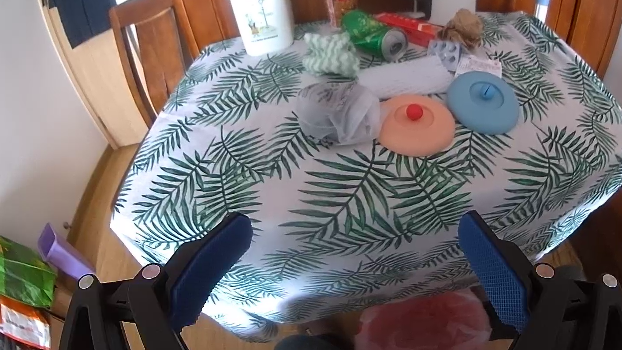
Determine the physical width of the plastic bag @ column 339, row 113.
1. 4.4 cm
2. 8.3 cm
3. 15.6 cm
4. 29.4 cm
2
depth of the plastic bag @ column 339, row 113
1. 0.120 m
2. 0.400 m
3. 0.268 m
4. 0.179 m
3
